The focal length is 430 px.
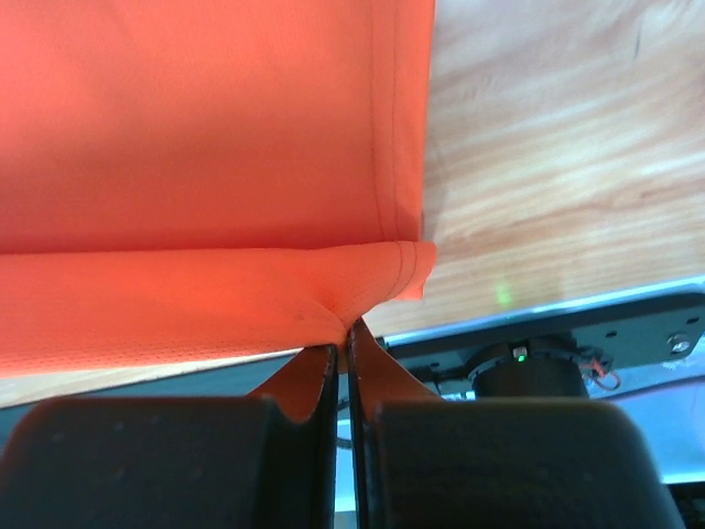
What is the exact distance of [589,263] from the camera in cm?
20.6

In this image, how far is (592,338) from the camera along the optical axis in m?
0.253

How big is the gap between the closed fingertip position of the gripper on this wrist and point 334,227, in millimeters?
39

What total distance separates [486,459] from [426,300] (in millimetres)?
200

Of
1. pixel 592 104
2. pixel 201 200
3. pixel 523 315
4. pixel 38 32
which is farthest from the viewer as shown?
pixel 523 315

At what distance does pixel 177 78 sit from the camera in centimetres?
12.7

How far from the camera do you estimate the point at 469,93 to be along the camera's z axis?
5.27 inches

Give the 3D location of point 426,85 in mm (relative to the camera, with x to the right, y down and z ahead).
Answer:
(24, -54, 129)

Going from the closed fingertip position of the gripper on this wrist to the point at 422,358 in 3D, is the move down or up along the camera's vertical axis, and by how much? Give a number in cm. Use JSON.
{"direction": "down", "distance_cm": 4.1}

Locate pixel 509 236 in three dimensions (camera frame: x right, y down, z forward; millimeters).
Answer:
(72, -12, 188)

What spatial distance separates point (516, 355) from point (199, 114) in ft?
0.661

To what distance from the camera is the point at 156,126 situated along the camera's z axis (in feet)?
0.456

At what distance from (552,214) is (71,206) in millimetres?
193

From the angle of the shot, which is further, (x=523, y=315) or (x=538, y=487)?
(x=523, y=315)

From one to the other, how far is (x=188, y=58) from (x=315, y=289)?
0.080 m

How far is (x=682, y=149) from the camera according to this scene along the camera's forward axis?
152 mm

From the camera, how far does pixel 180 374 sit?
11.58 inches

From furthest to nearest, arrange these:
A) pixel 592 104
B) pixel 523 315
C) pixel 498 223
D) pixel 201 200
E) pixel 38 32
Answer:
1. pixel 523 315
2. pixel 498 223
3. pixel 201 200
4. pixel 592 104
5. pixel 38 32

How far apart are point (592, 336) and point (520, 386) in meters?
0.061

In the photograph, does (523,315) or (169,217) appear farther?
(523,315)

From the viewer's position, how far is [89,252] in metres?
0.174

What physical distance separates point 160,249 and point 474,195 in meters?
0.129

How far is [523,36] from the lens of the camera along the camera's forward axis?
120 mm

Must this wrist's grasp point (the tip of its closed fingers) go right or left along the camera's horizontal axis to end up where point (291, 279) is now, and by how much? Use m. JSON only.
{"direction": "left", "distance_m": 0.019}

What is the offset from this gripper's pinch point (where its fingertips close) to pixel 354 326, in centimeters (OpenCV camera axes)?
(0.3, -0.1, -2.4)

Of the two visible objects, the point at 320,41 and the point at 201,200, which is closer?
the point at 320,41

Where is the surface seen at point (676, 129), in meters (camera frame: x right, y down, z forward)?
(0.114, -0.046, 0.146)
